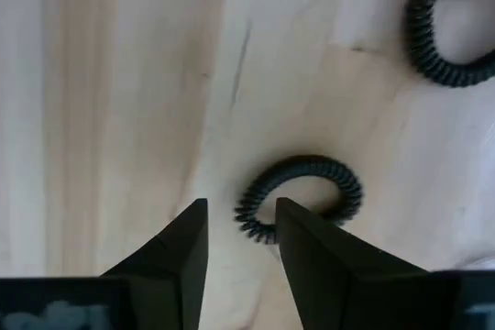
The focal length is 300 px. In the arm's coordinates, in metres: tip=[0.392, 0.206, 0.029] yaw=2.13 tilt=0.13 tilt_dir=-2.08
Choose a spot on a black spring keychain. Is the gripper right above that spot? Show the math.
Black spring keychain: at (311, 165)
Where the gripper would land: (247, 191)
Gap right in the image ≈ 0.028 m
Gap up in the image ≈ 0.012 m
Image right, in the arm's axes = (cos(yaw), sin(yaw)) = (cos(2.13), sin(2.13)) = (-0.531, 0.848)
Image up, in the arm's axes = (-sin(yaw), cos(yaw)) = (-0.848, -0.531)
Move = gap right × image right + gap up × image up = 0.028 × (-0.531, 0.848) + 0.012 × (-0.848, -0.531) = (-0.025, 0.017) m
Goal = tip + move = (0.392, 0.206) + (-0.025, 0.017) = (0.367, 0.223) m
Distance to move = √((-0.025)² + 0.017²) = 0.030 m
Lined up (within 0.02 m)? 0.030 ≥ 0.02, so no
